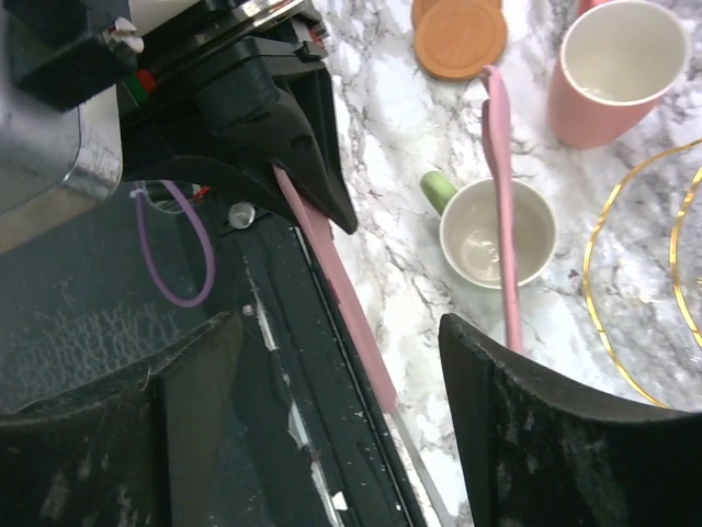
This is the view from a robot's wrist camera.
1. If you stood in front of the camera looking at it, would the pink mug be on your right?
no
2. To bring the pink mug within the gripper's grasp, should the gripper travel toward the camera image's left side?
no
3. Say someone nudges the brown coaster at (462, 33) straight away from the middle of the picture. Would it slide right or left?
right
